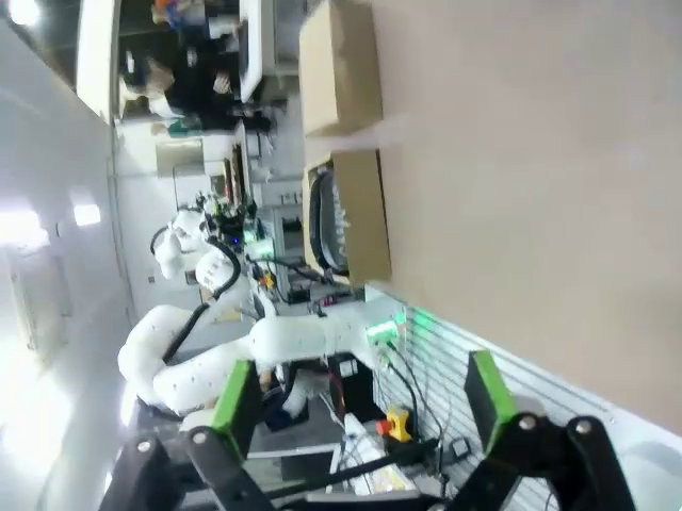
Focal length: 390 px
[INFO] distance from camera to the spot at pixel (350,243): 68.1 centimeters
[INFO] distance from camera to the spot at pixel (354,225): 67.9 centimeters
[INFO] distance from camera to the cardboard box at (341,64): 60.6 centimeters
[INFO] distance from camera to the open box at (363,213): 68.2 centimeters
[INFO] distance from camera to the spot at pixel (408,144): 59.4 centimeters
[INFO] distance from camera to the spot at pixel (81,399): 277.3 centimeters
